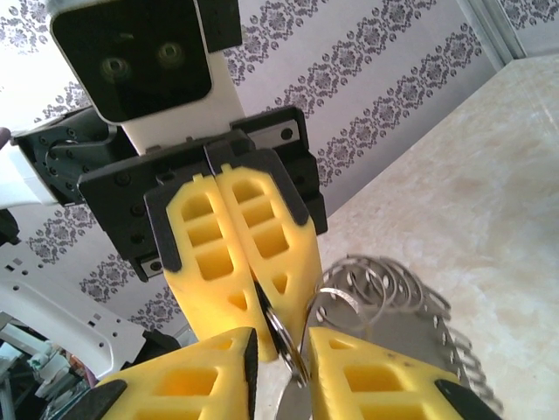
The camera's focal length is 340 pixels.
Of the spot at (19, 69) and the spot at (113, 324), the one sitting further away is the spot at (19, 69).
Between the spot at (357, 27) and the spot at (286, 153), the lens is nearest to the spot at (286, 153).
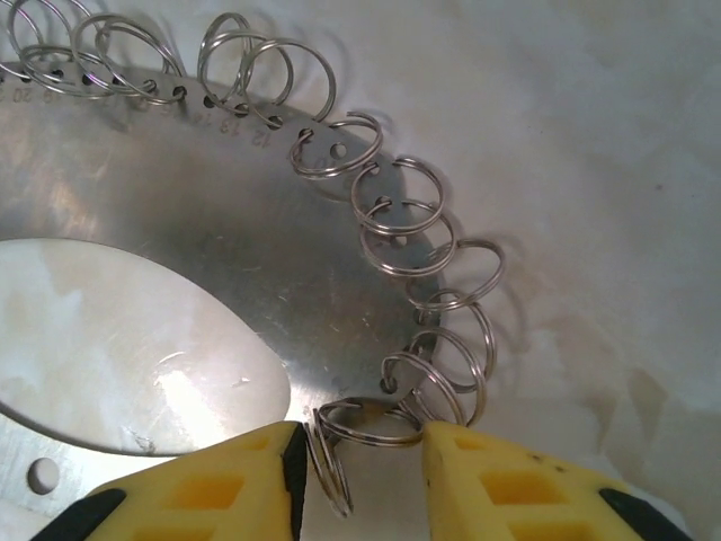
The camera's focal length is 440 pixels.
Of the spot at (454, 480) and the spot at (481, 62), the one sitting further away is the spot at (481, 62).
